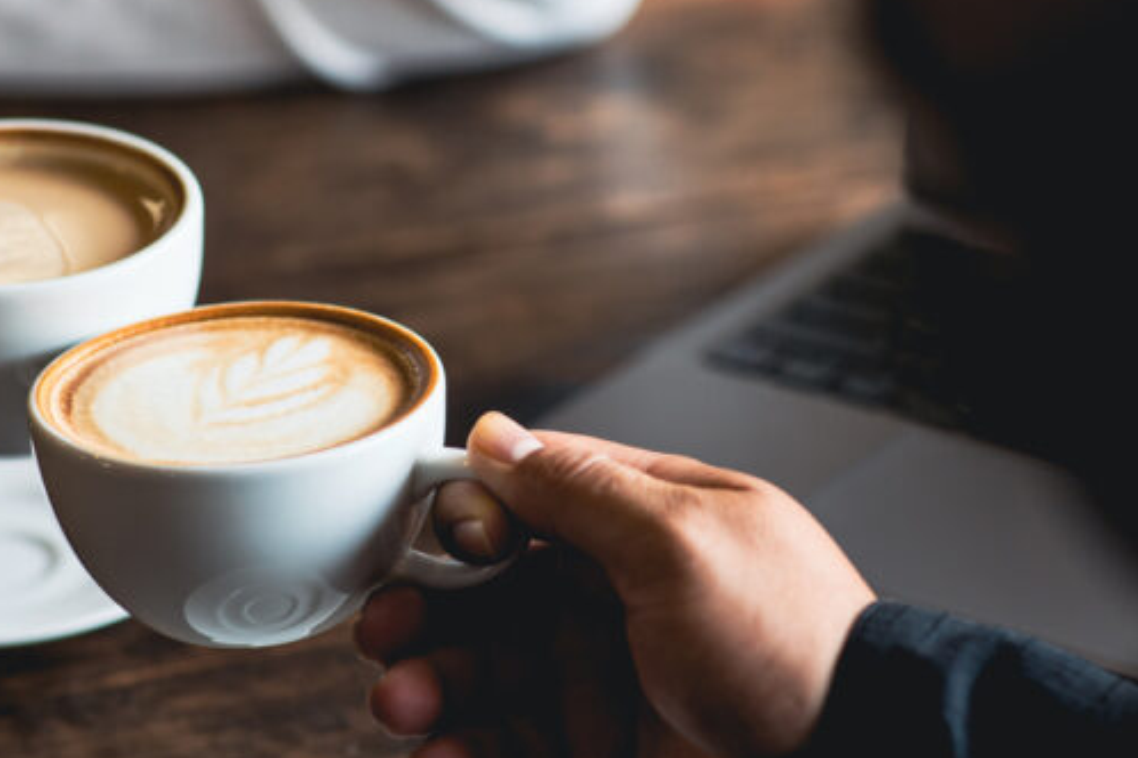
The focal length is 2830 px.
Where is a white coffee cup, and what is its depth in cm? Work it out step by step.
Pixel: (259, 503)
Edge pixels: (37, 457), (501, 565)
Size in the image = sqrt((501 - 37)**2 + (565 - 457)**2) = 476 px
Real size ~ 11.0 cm
Distance from the camera = focal length * real size / size in the image = 2830 * 11.0 / 476 = 65.4 cm
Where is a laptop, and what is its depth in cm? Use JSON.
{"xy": [896, 437], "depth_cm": 85.4}
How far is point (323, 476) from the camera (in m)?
0.643
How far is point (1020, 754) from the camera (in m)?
0.660
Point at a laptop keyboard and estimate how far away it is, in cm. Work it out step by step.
Pixel: (892, 334)
Edge pixels: (709, 348), (1002, 327)
Size in the image = sqrt((1002 - 709)**2 + (348 - 327)**2) = 294 px
Real size ~ 9.5 cm
Distance from the camera = focal length * real size / size in the image = 2830 * 9.5 / 294 = 91.4 cm
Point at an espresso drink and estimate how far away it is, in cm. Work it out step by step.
Pixel: (234, 384)
Edge pixels: (37, 402), (430, 371)
Size in the image = sqrt((430 - 37)**2 + (402 - 371)**2) = 394 px
Real size ~ 9.7 cm
Distance from the camera = focal length * real size / size in the image = 2830 * 9.7 / 394 = 69.7 cm
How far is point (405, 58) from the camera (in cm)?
124.3
